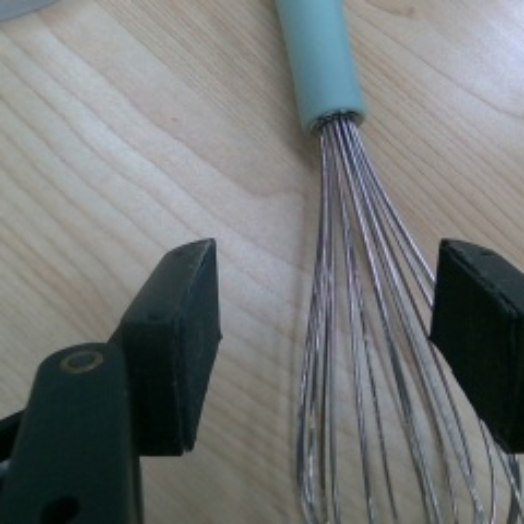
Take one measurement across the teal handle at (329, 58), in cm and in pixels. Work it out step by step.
Physical size ≈ 2.1 cm
Edge pixels: (292, 66), (352, 54)
Size in pixels = sqrt((352 - 292)^2 + (66 - 54)^2) = 61 px
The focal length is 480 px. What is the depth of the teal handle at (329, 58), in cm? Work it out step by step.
Distance = focal length * physical size / size in pixels = 480 * 2.1 / 61 = 16.5 cm
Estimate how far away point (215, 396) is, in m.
0.148
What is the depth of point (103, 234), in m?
0.151
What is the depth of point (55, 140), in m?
0.153
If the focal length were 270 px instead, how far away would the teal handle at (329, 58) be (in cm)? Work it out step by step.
Distance = focal length * physical size / size in pixels = 270 * 2.1 / 61 = 9.3 cm
